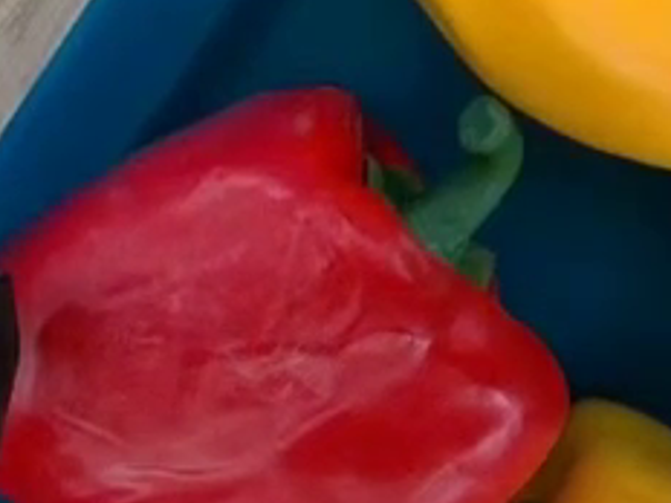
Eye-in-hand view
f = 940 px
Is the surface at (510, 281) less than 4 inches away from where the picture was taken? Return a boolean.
false

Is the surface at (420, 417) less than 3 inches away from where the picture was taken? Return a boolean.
false

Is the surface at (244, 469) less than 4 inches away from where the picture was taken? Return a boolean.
false

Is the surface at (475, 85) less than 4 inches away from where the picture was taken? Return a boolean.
false

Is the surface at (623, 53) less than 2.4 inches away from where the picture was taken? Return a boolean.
false

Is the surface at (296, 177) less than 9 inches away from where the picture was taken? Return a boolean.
true

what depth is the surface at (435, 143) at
7.2 inches

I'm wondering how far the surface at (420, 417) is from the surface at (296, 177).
1.4 inches

